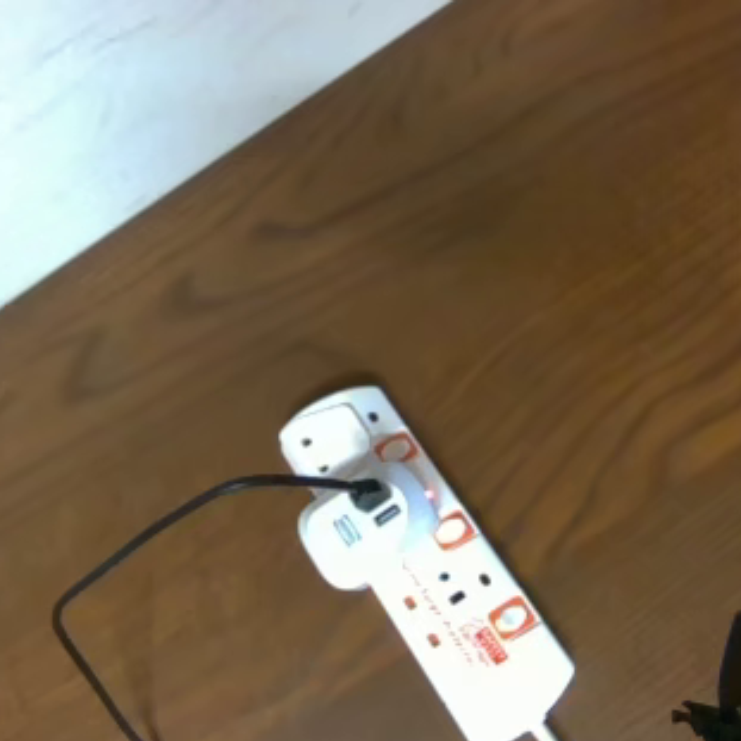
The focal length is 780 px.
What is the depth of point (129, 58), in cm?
45.4
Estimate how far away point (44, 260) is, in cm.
55.4
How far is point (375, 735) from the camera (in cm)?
42.1
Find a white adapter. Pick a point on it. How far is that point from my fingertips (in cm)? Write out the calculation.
Where the fingertips would meet: pixel (301, 709), depth ≈ 9.5 cm
White adapter: pixel (396, 544), depth ≈ 39.5 cm
Ahead = object depth - fingertip depth = 39.5 - 9.5 = 30.0 cm
Right of the fingertips ≈ 4.8 cm
Down from the fingertips ≈ 2.6 cm
Total distance = sqrt(ahead^2 + right^2 + down^2) = sqrt(30.0^2 + 4.8^2 + 2.6^2) = 30.5 cm
